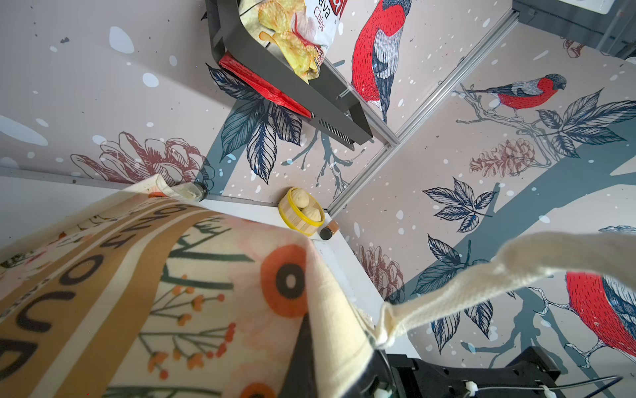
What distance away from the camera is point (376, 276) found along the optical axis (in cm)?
94.9

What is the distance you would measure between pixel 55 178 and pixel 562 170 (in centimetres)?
119.5

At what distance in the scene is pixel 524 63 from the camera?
0.72 meters

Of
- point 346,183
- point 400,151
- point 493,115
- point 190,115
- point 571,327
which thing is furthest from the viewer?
point 346,183

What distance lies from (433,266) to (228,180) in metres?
0.76

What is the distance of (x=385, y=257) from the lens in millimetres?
933

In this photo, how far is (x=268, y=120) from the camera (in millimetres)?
584

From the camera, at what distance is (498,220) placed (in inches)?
28.31

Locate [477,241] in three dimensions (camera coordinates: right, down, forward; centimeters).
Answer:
(53.8, 14.7, 74.7)

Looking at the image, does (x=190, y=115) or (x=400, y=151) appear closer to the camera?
(x=190, y=115)

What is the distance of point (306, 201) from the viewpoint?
80.7 centimetres

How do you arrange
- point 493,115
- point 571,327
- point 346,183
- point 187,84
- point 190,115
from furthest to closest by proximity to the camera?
point 346,183, point 493,115, point 571,327, point 190,115, point 187,84

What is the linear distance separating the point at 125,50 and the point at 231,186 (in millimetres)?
365

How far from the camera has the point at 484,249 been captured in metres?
0.73

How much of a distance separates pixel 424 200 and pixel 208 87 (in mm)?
788

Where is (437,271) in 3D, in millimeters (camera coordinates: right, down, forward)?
(439, 262, 810)

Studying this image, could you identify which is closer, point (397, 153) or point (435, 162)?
point (435, 162)

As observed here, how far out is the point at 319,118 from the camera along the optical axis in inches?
17.12

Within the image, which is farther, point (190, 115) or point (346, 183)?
point (346, 183)

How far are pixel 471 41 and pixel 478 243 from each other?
653 mm

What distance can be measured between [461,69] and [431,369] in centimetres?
94.1

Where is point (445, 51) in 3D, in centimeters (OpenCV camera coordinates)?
(43.0, -44.8, 74.5)

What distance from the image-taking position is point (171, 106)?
438mm
